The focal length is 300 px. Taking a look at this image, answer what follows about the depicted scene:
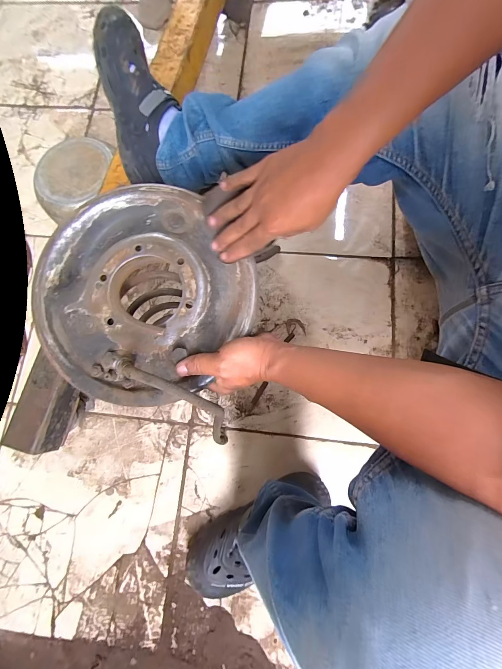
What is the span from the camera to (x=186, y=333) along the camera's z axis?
362mm

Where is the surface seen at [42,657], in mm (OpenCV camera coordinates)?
(-372, 575, 532)

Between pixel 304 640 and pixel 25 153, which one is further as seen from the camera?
pixel 25 153

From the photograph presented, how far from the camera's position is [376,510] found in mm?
216

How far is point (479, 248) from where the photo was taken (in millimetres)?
318

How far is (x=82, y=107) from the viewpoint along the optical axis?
0.811 metres

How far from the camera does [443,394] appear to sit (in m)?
0.221

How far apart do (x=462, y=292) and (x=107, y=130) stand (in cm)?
91.2

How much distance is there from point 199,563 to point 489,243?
2.042ft

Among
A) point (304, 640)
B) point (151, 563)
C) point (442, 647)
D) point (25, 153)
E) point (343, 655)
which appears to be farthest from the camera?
point (25, 153)

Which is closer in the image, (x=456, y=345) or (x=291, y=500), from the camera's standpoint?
(x=456, y=345)

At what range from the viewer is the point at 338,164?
0.266m

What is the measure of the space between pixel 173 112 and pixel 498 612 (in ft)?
2.155

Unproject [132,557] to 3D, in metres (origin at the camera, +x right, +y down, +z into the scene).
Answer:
(-0.224, 0.424, 0.567)

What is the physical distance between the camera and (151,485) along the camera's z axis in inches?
23.33

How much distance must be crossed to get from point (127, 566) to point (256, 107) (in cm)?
81.6

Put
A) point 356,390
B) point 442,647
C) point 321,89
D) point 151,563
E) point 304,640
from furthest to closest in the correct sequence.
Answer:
point 151,563, point 321,89, point 356,390, point 304,640, point 442,647

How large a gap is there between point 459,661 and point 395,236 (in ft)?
2.306

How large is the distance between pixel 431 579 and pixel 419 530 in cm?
3.2

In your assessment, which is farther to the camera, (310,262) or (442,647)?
(310,262)

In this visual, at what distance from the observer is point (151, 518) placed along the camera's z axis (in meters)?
0.577

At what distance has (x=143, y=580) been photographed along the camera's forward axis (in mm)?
558

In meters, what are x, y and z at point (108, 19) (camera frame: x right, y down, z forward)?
(-0.210, -0.466, 0.441)
